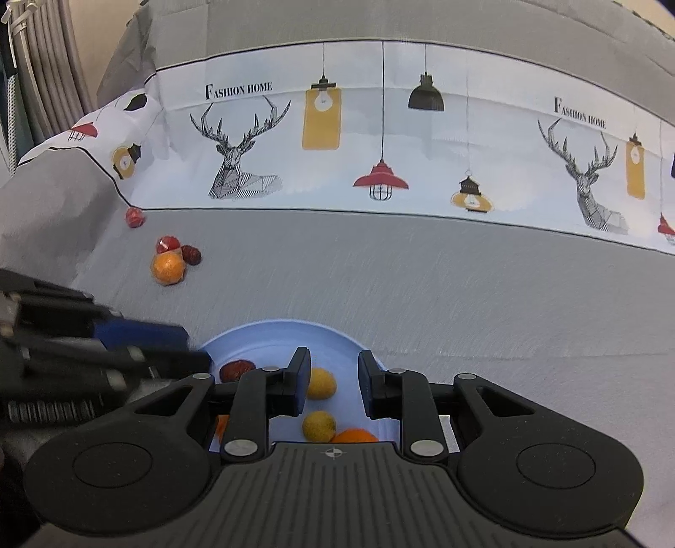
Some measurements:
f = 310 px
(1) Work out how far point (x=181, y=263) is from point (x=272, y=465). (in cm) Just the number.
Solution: 34.4
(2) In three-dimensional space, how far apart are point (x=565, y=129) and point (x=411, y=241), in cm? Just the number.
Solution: 37.7
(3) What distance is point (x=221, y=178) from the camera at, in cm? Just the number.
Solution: 49.1
